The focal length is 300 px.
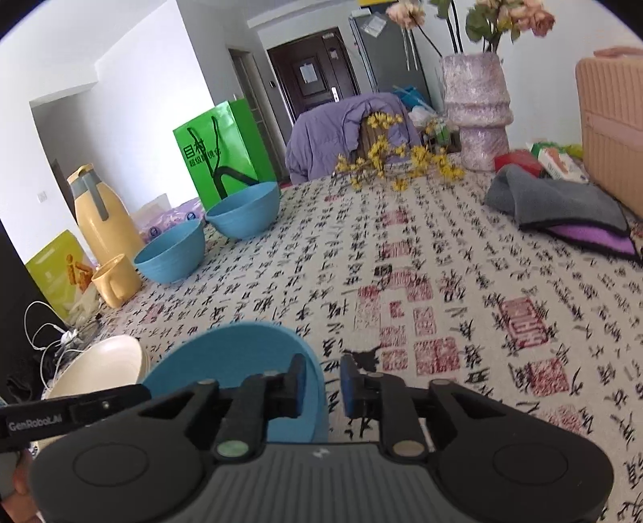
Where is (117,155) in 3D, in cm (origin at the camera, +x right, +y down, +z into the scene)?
(-243.7, -160.3, 266.5)

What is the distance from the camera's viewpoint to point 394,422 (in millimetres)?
66

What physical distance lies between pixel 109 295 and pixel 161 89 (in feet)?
9.61

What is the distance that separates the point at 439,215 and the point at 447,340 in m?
0.24

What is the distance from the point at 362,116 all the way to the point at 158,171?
2697 millimetres

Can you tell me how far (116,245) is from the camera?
60.2 cm

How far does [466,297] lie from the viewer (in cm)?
25.7

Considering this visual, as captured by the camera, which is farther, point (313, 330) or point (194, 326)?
point (194, 326)

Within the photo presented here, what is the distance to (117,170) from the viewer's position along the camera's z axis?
2.79 meters

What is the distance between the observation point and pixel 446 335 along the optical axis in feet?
0.76

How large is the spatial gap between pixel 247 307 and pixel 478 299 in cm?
26.0

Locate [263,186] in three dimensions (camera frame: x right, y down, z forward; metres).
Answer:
(-0.118, -0.209, 0.566)

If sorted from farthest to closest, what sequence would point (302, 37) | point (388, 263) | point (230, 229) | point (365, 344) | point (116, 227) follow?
1. point (302, 37)
2. point (116, 227)
3. point (230, 229)
4. point (388, 263)
5. point (365, 344)

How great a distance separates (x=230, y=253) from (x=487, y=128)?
53.4 centimetres

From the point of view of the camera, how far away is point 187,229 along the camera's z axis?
53.5 cm

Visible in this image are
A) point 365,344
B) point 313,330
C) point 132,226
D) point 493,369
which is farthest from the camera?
point 132,226

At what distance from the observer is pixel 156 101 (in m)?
2.27

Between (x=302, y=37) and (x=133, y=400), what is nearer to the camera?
(x=133, y=400)

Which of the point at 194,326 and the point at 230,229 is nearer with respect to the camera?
the point at 194,326

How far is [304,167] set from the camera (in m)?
1.22

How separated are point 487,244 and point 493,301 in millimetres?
102

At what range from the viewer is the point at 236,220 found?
48.1 cm

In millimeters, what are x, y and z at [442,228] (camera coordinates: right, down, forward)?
(157, -82, 365)
